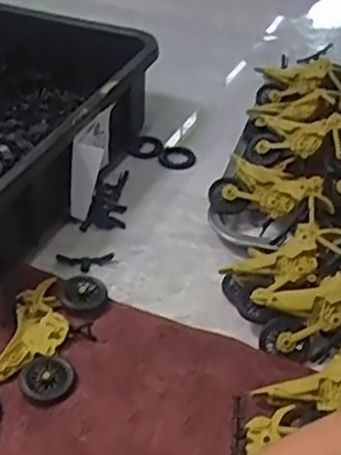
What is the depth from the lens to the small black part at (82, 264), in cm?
60.3
